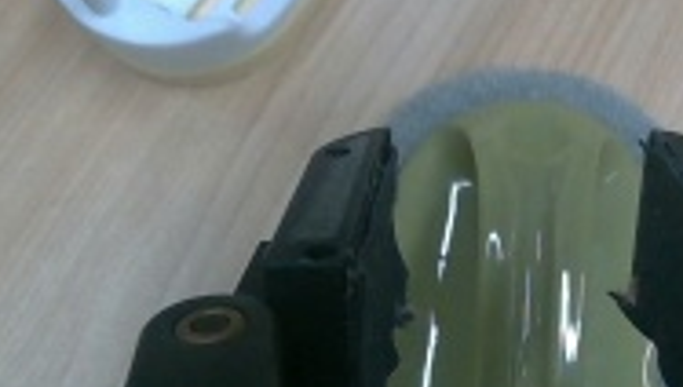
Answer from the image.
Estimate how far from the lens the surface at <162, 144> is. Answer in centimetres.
Approximately 22.2 cm

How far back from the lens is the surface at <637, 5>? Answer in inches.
Approximately 8.3 in

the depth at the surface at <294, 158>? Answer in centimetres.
Approximately 21.5 cm

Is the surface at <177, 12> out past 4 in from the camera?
Yes

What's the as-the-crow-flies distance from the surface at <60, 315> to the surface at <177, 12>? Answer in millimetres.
Approximately 84 mm

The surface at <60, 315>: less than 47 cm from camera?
Yes

